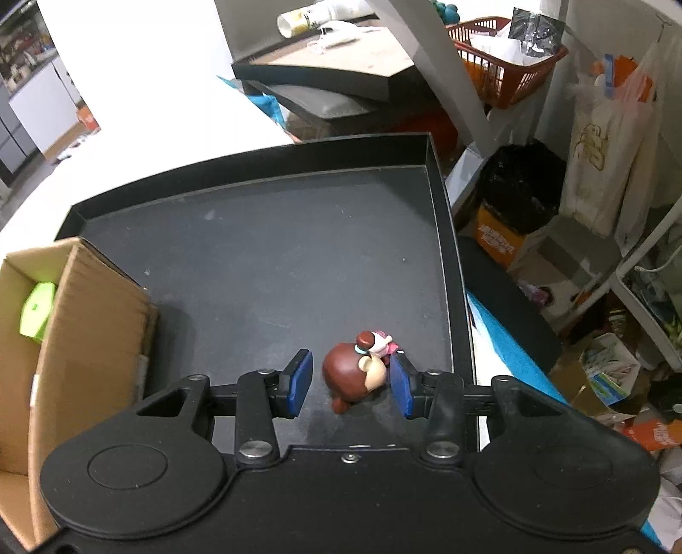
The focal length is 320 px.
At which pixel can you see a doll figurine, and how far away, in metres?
(356, 373), 0.141 metres

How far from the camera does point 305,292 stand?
219mm

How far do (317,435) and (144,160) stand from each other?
16.25 inches

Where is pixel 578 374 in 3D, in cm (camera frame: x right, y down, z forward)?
(37.4, 15.2, 41.0)

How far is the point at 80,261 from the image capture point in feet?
0.452

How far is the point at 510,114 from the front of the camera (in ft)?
1.387

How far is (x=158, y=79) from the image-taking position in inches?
42.90

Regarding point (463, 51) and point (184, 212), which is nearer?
point (184, 212)

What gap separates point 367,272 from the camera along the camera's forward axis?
22.0 centimetres

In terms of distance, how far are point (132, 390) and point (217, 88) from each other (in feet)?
1.546

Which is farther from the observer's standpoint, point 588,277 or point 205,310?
point 588,277

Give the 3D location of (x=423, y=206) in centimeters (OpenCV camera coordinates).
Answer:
(5.6, -5.9, 23.8)

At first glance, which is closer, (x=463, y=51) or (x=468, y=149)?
(x=463, y=51)

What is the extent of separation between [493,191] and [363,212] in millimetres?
384

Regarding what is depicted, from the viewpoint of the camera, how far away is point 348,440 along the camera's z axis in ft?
0.570

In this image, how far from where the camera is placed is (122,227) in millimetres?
280

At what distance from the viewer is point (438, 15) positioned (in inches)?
8.60

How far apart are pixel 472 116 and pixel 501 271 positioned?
0.848 ft
